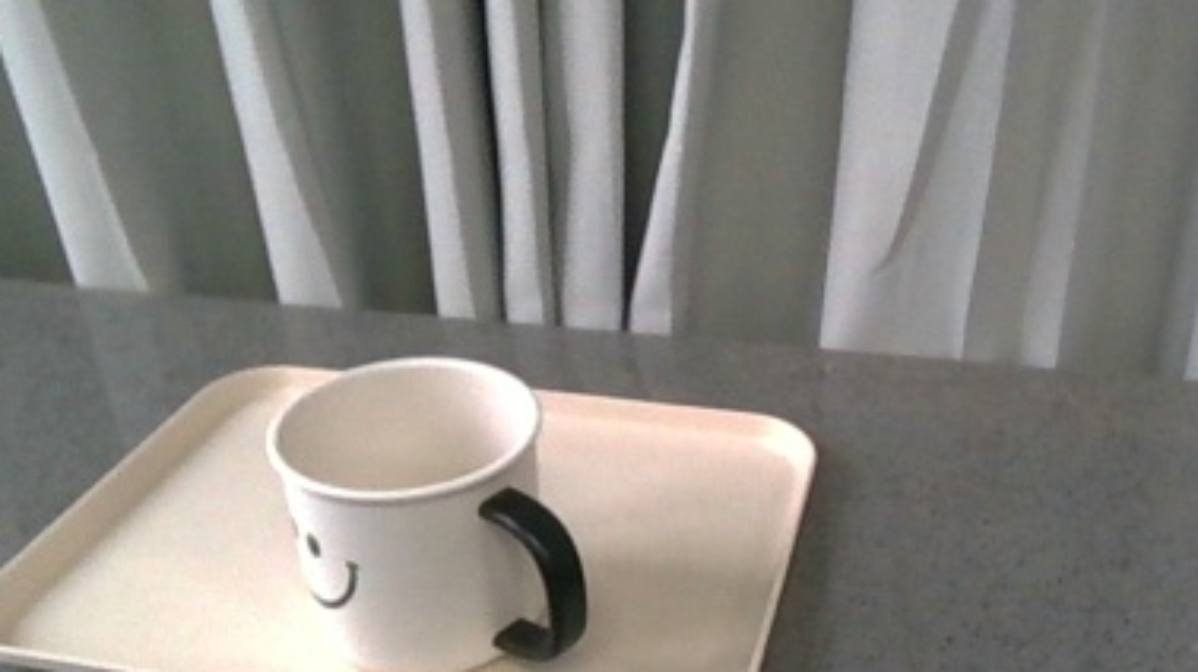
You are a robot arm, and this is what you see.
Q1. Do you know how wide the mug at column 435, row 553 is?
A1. 8.4 cm

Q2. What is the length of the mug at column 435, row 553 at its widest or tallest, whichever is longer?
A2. 11.8 cm

